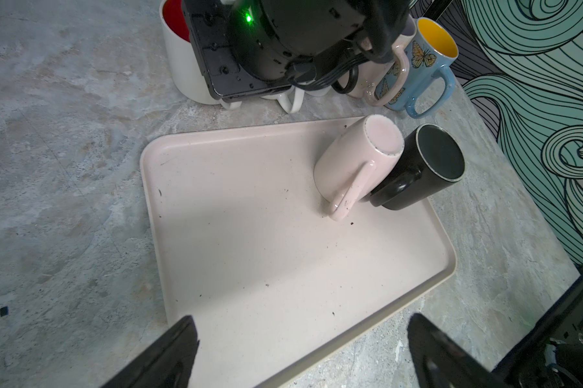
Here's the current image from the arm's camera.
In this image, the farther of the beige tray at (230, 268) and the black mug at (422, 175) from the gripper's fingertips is the black mug.
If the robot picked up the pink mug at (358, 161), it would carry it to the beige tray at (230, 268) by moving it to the left in the frame.
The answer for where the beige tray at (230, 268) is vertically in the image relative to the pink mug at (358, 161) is down.
